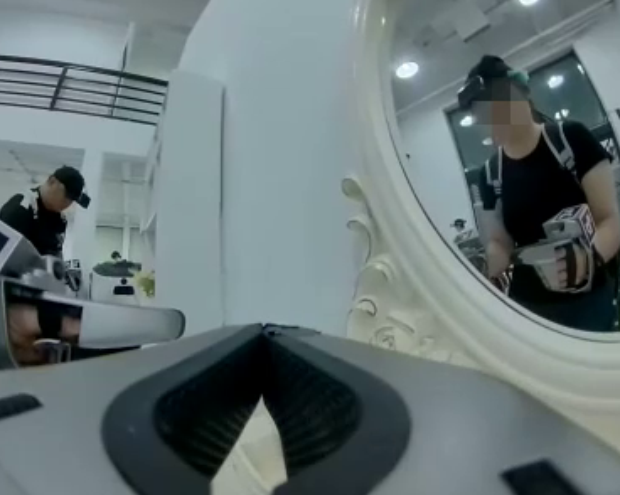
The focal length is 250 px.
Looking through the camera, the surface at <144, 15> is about 258.8 cm away.
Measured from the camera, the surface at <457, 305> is 25.5 cm away.
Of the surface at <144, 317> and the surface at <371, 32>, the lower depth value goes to the surface at <144, 317>.
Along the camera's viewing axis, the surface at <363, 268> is 36.1 cm out.
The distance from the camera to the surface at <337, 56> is 44.3 cm.
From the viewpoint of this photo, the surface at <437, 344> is 28.8 cm away.
